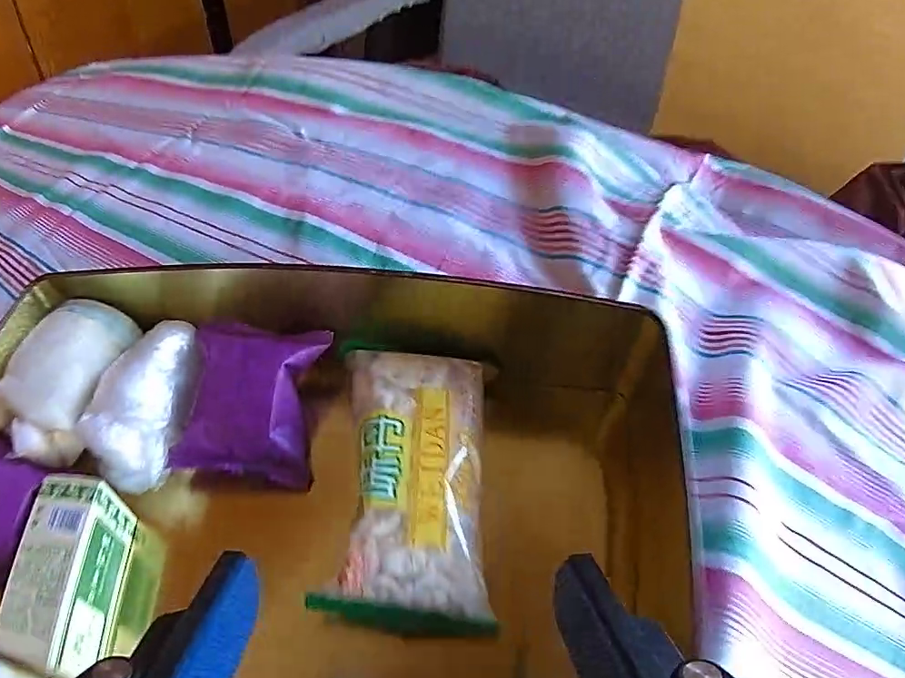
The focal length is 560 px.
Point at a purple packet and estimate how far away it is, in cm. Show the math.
Pixel: (249, 427)
Edge pixels: (239, 475), (260, 331)
Apparent size = sqrt((260 - 239)^2 + (475 - 331)^2) = 146 px
Physical size ≈ 5.6 cm
Distance = focal length * physical size / apparent size = 560 * 5.6 / 146 = 21.5 cm
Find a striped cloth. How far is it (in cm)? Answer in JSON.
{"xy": [860, 403], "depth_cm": 21.0}
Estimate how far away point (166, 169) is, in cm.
34.7
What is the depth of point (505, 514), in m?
0.20
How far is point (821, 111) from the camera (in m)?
0.52
